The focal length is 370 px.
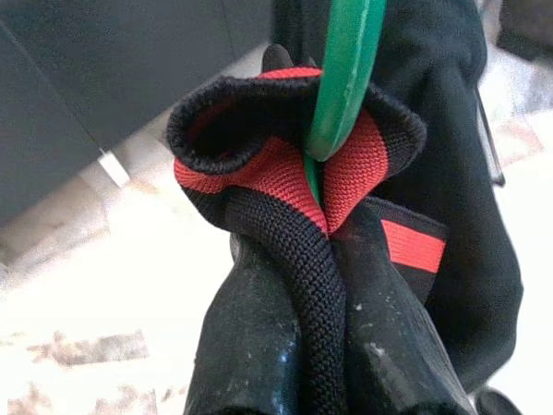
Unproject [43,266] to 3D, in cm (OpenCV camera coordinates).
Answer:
(-57.6, 14.7, 90.7)

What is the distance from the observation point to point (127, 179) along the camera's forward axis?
39.59 inches

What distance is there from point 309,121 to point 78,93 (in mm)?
695

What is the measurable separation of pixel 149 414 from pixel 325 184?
2.650 ft

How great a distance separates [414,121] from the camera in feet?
0.216

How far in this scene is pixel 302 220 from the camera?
6.5cm

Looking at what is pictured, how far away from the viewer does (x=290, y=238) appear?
63 mm

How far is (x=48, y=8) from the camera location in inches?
20.65

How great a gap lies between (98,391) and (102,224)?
0.398 m

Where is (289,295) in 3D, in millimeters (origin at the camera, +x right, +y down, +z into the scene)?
(2, 14, 60)

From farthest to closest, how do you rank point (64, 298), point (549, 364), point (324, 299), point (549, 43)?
point (549, 43) → point (64, 298) → point (549, 364) → point (324, 299)

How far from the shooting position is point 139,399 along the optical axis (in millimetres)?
734

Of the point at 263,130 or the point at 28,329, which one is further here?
the point at 28,329

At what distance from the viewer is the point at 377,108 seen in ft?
0.207

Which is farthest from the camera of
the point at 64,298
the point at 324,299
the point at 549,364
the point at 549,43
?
the point at 549,43

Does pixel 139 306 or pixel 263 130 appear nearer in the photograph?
pixel 263 130

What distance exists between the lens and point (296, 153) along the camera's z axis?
0.070 meters

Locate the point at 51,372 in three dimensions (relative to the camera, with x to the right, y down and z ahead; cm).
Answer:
(-48.0, 35.2, 77.9)

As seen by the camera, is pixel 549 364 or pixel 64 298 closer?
pixel 549 364

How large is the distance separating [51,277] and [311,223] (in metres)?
1.008

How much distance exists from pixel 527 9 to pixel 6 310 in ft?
5.079

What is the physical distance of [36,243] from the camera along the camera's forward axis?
94.1 centimetres
